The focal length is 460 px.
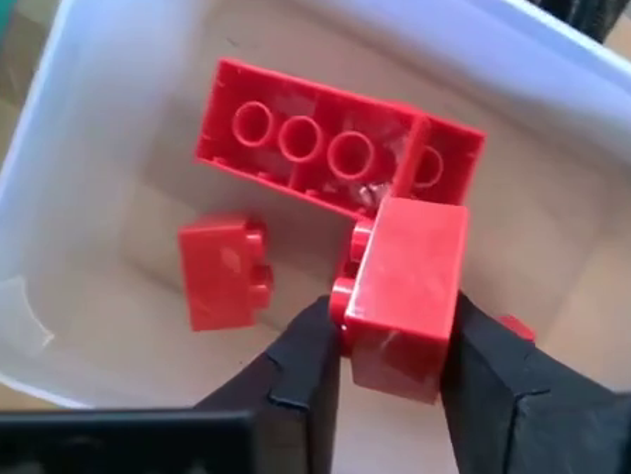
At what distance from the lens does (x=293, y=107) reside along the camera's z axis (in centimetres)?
13.6

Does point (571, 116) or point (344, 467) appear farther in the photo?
point (344, 467)

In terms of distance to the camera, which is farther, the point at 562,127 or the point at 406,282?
the point at 562,127

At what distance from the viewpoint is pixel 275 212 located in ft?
0.57

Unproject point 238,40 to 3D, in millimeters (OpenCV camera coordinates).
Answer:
(-26, -68, 158)

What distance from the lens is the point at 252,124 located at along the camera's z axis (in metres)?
0.14

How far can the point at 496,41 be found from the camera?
4.85 inches

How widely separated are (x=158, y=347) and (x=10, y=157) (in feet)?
0.34

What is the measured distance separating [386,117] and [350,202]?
0.03 meters

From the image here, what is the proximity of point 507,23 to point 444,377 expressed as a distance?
82 millimetres

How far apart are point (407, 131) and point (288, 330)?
0.07 m

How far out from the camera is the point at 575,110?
147 mm

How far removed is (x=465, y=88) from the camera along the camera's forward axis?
0.16 metres

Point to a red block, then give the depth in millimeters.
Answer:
(402,282), 86 millimeters

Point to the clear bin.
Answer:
[52, 165]

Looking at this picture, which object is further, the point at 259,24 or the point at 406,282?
the point at 259,24

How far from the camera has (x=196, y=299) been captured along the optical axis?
5.60 inches

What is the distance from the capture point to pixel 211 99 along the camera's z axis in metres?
0.14

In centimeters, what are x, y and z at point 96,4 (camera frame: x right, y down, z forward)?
(-4.8, -5.1, 10.2)
